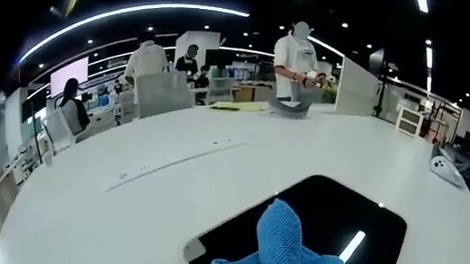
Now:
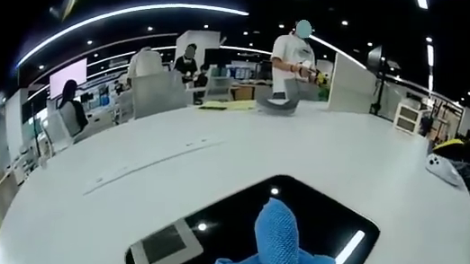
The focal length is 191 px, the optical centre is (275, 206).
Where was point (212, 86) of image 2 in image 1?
[213, 87]
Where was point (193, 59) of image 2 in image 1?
[193, 60]
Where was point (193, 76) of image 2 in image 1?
[193, 77]
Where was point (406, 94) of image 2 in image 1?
[404, 95]
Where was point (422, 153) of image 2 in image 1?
[426, 155]
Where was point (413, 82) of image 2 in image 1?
[411, 83]
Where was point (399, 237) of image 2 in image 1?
[417, 231]
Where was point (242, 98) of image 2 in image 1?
[243, 99]
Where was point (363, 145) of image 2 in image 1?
[373, 149]
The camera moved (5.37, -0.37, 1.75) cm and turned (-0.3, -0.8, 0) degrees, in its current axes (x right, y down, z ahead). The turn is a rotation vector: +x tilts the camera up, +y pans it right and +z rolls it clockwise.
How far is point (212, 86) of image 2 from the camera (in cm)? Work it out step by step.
In image 1: (213, 87)
Lens distortion: too large to triangulate
Depth ~ 246.3 cm
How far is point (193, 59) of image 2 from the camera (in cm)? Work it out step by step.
In image 1: (193, 60)
Lens distortion: too large to triangulate
Depth ~ 286.1 cm
